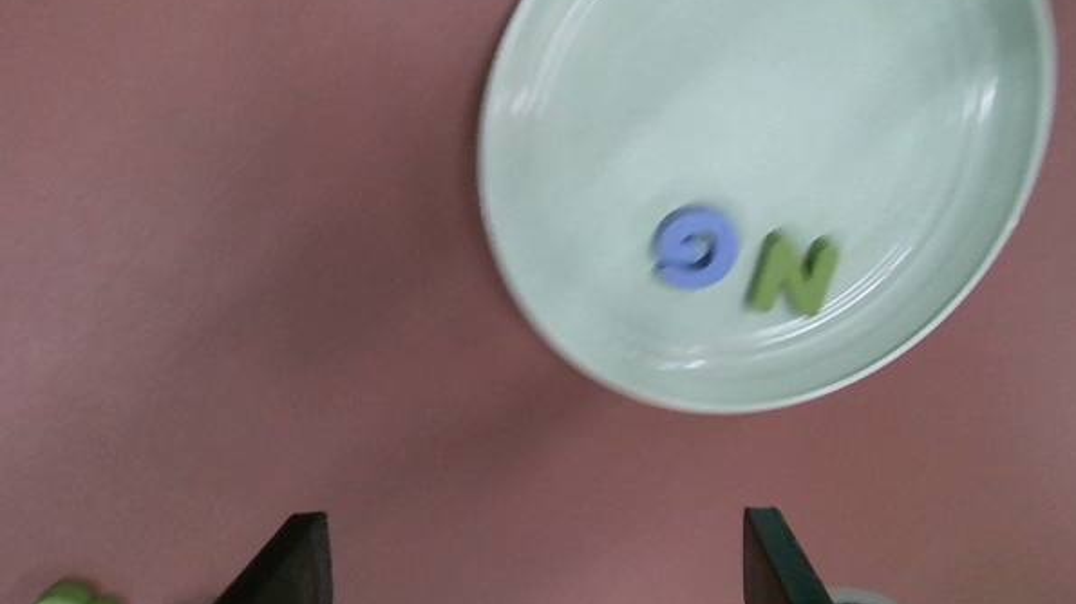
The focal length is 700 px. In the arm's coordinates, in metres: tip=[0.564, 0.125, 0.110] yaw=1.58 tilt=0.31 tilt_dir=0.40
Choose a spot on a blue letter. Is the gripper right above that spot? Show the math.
Blue letter: pixel (689, 245)
Spot straight below the gripper: (514, 308)
Gap right in the image ≈ 0.066 m
Gap up in the image ≈ 0.024 m
Image right, in the arm's axes = (cos(yaw), sin(yaw)) = (cos(1.58), sin(1.58)) = (-0.009, 1.000)
Image up, in the arm's axes = (-sin(yaw), cos(yaw)) = (-1.000, -0.009)
Move = gap right × image right + gap up × image up = 0.066 × (-0.009, 1.000) + 0.024 × (-1.000, -0.009) = (-0.025, 0.066) m
Target = tip + move = (0.564, 0.125) + (-0.025, 0.066) = (0.539, 0.191) m
Length of the move = √((-0.025)² + 0.066²) = 0.071 m
Lined up (within 0.02 m)? 0.071 ≥ 0.02, so no
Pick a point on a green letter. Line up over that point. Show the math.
Green letter: pixel (791, 268)
Spot straight below the gripper: (514, 308)
Gap right in the image ≈ 0.107 m
Gap up in the image ≈ 0.012 m
Image right, in the arm's axes = (cos(yaw), sin(yaw)) = (cos(1.58), sin(1.58)) = (-0.009, 1.000)
Image up, in the arm's axes = (-sin(yaw), cos(yaw)) = (-1.000, -0.009)
Move = gap right × image right + gap up × image up = 0.107 × (-0.009, 1.000) + 0.012 × (-1.000, -0.009) = (-0.013, 0.107) m
Target = tip + move = (0.564, 0.125) + (-0.013, 0.107) = (0.551, 0.232) m
Length of the move = √((-0.013)² + 0.107²) = 0.108 m
Lined up before the move (within 0.02 m)? 0.108 ≥ 0.02, so no
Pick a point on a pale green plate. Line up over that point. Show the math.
Pale green plate: pixel (780, 31)
Spot straight below the gripper: (514, 308)
Gap right in the image ≈ 0.096 m
Gap up in the image ≈ 0.099 m
Image right, in the arm's axes = (cos(yaw), sin(yaw)) = (cos(1.58), sin(1.58)) = (-0.009, 1.000)
Image up, in the arm's axes = (-sin(yaw), cos(yaw)) = (-1.000, -0.009)
Move = gap right × image right + gap up × image up = 0.096 × (-0.009, 1.000) + 0.099 × (-1.000, -0.009) = (-0.100, 0.095) m
Target = tip + move = (0.564, 0.125) + (-0.100, 0.095) = (0.464, 0.220) m
Length of the move = √((-0.100)² + 0.095²) = 0.138 m
Lined up before the move (within 0.02 m)? 0.138 ≥ 0.02, so no
